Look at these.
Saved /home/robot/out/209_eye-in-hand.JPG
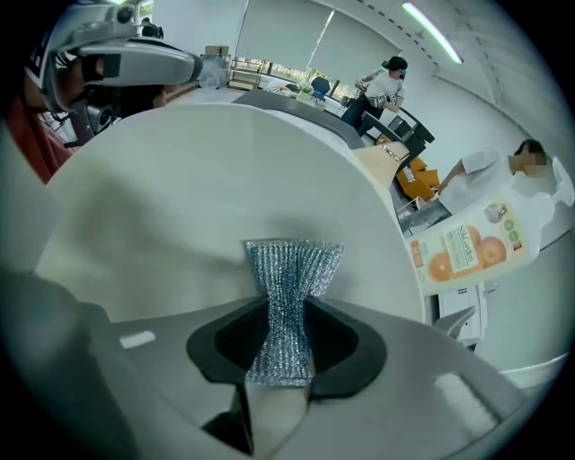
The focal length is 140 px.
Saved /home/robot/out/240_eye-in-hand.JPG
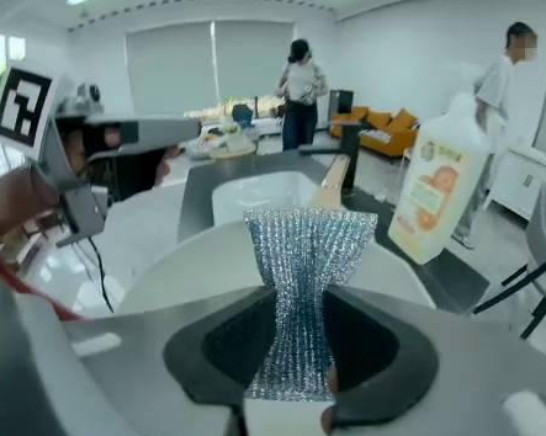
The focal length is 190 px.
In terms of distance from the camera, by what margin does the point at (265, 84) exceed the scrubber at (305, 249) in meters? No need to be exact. 3.37
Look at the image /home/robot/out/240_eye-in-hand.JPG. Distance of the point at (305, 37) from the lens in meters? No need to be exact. 2.87
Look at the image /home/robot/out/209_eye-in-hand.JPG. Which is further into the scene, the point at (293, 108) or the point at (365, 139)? point at (365, 139)
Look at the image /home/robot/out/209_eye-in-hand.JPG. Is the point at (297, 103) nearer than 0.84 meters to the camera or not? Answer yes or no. yes
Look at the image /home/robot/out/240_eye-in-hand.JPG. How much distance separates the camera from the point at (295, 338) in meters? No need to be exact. 0.10
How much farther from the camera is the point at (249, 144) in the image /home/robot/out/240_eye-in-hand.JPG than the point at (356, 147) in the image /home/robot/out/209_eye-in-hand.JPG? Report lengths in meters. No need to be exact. 1.59
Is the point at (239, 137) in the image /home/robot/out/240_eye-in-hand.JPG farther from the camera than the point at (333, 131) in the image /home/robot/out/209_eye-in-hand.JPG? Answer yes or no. yes
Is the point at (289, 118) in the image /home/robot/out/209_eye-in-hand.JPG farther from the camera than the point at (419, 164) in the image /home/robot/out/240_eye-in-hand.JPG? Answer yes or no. yes
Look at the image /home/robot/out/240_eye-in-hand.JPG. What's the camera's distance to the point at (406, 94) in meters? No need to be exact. 2.17
